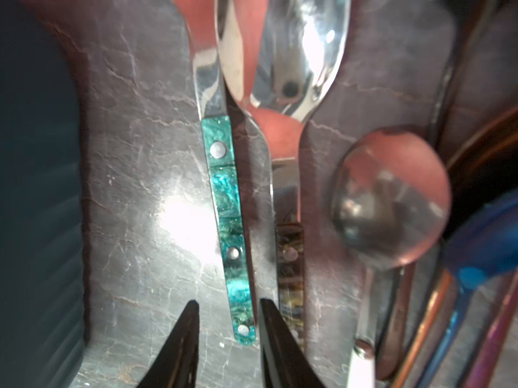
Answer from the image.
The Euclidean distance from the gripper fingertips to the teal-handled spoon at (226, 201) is 1.8 in.
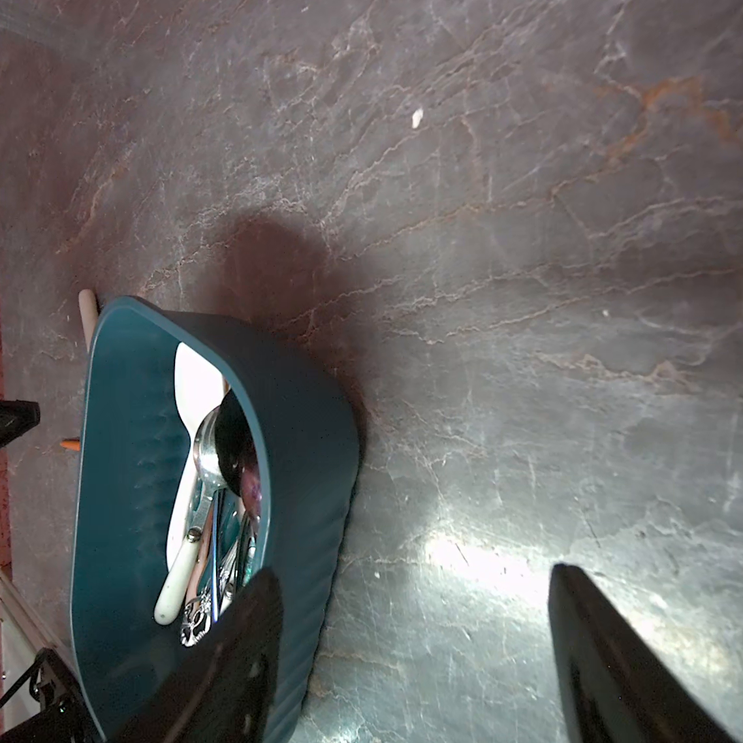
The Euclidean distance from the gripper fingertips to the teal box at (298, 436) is 3.7 in.
